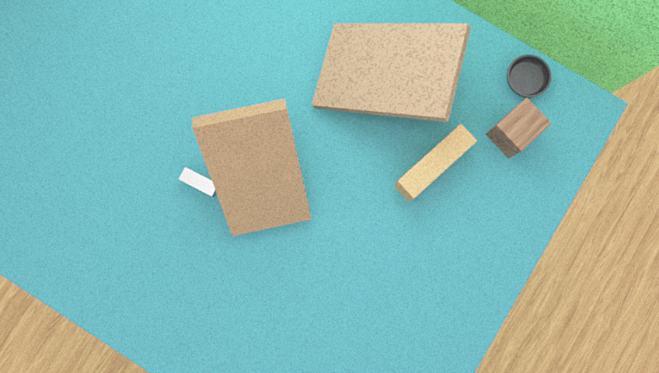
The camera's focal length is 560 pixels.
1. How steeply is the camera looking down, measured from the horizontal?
83°
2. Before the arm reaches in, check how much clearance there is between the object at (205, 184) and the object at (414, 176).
28.3 cm
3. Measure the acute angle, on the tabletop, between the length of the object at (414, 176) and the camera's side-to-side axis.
42°
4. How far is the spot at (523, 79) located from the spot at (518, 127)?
11.9 cm
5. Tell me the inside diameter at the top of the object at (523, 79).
6.6 cm
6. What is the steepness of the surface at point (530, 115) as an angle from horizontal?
0°
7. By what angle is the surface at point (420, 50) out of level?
31°
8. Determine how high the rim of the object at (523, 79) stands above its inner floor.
1.3 cm
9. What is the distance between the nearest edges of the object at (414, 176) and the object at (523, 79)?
11.7 cm
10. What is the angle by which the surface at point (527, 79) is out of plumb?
90°
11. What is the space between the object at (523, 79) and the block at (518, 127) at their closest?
2.0 cm
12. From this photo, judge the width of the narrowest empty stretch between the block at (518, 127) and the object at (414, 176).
3.6 cm
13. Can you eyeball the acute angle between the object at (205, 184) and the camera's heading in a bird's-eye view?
64°
